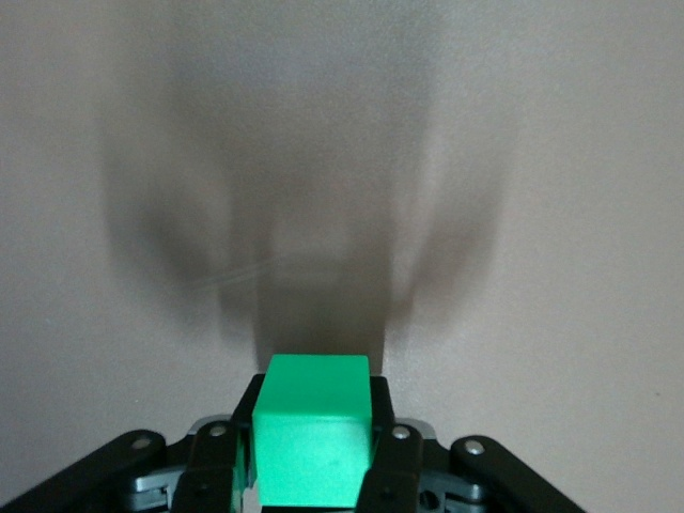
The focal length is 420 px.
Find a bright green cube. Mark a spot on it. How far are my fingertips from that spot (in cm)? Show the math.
Where the fingertips would meet: at (319, 417), depth ~ 16.4 cm
Bright green cube: at (312, 416), depth ~ 11.4 cm
Forward = object depth - fingertip depth = 11.4 - 16.4 = -5.0 cm
Right of the fingertips ~ 0.1 cm
Down from the fingertips ~ -2.0 cm
Total distance = sqrt(forward**2 + right**2 + down**2) = sqrt((-5.0)**2 + 0.1**2 + (-2.0)**2) = 5.4 cm
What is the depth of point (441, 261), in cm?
15.8
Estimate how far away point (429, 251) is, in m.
0.157
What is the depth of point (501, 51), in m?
0.137
